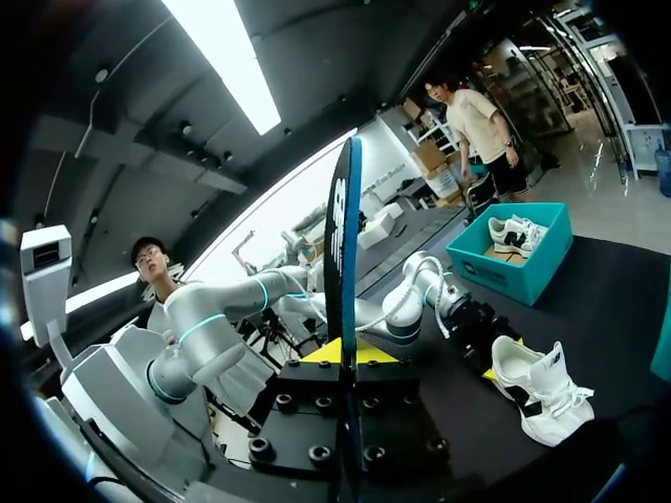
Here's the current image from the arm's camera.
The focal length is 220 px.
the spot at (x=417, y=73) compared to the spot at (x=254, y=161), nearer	The spot at (x=417, y=73)
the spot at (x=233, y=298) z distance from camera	1.5 feet
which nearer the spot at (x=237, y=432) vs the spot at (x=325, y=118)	The spot at (x=237, y=432)
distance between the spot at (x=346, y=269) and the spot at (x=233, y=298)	1.5 feet
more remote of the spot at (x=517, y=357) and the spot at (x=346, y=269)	The spot at (x=517, y=357)
